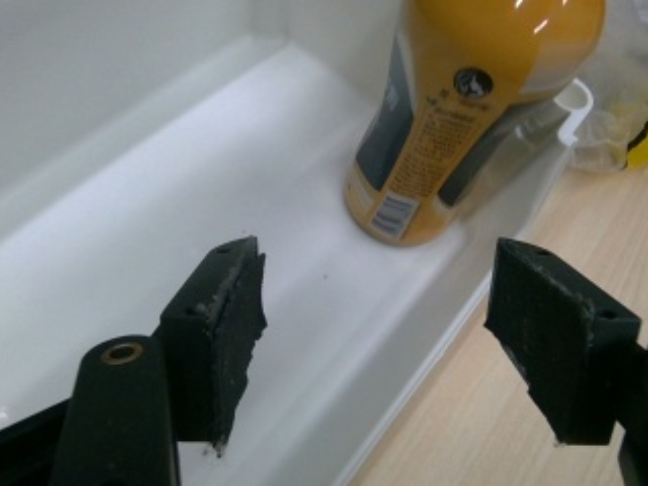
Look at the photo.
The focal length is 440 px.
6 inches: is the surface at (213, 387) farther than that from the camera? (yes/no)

No.

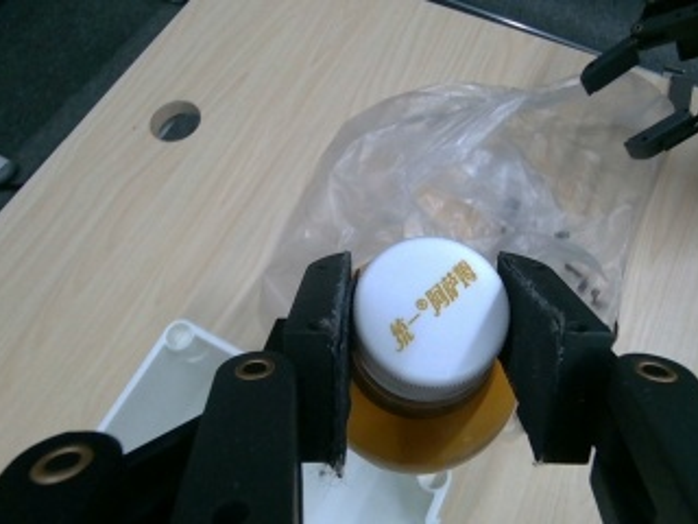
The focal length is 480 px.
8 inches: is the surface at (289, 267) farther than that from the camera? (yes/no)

Yes.

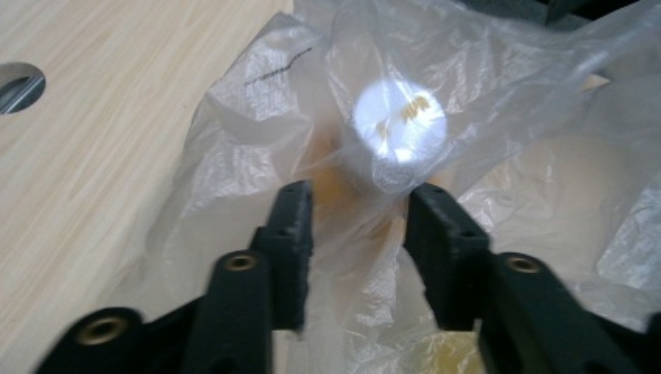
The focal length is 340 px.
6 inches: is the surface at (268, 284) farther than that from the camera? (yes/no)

No.

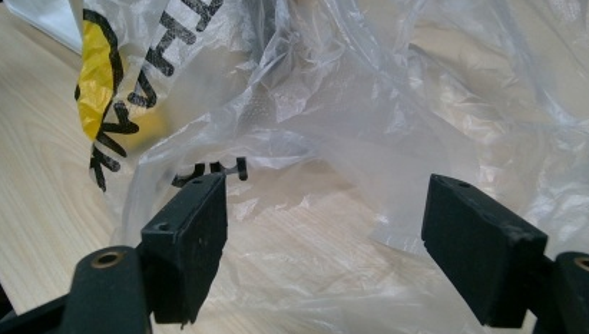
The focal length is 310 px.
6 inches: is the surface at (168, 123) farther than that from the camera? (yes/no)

Yes.

